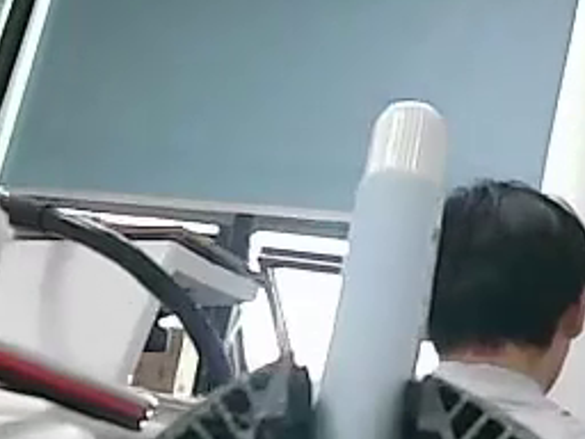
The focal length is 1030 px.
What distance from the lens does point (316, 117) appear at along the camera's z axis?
253.1 cm

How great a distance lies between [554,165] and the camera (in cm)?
211.5

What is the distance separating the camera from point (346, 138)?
2457mm

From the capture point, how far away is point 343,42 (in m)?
2.563

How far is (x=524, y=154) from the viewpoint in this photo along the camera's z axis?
216.7 cm

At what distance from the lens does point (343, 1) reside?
2608 mm

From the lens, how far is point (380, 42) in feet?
8.183

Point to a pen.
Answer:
(380, 300)

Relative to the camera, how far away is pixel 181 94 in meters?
2.817
